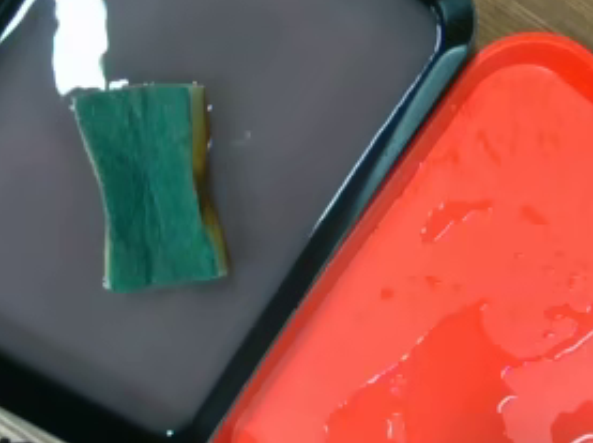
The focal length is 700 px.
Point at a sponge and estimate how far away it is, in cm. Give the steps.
Location: (144, 123)
Endpoints: (137, 88), (165, 285)
Size in the image = √((165 − 137)² + (285 − 88)²) = 199 px
Actual size ≈ 8.8 cm
Depth = focal length × actual size ÷ size in the image = 700 × 8.8 ÷ 199 = 31.0 cm
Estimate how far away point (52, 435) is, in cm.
31.6
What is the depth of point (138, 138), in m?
0.304
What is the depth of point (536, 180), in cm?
36.8
